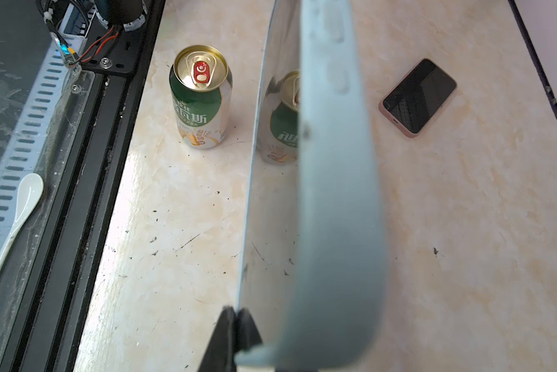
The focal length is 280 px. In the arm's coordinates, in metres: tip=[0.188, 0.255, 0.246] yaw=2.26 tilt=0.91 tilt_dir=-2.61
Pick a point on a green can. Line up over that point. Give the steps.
Green can: at (201, 97)
Spot straight below the gripper: (258, 325)
Gap right in the image ≈ -0.032 m
Gap up in the image ≈ 0.178 m
Image right, in the arm's axes = (cos(yaw), sin(yaw)) = (cos(2.26), sin(2.26)) = (-0.636, 0.772)
Image up, in the arm's axes = (-sin(yaw), cos(yaw)) = (-0.772, -0.636)
Move = gap right × image right + gap up × image up = -0.032 × (-0.636, 0.772) + 0.178 × (-0.772, -0.636) = (-0.117, -0.138) m
New position = tip + move = (0.188, 0.255) + (-0.117, -0.138) = (0.071, 0.117) m
Length of the move = √((-0.117)² + (-0.138)²) = 0.181 m
Lined up before the move (within 0.02 m)? 0.181 ≥ 0.02, so no
